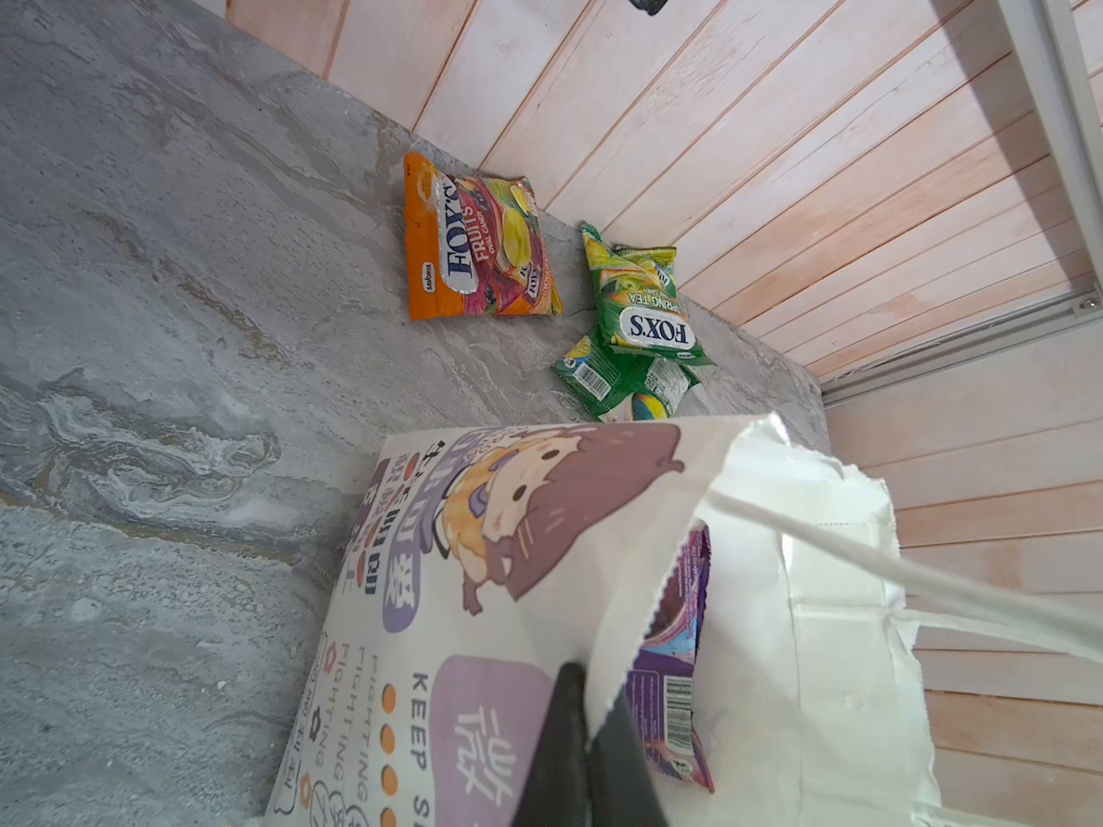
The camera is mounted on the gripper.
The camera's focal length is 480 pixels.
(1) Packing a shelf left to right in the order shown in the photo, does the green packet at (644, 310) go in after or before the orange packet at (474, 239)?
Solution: after
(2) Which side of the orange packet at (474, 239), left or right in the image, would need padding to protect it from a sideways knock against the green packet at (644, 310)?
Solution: right
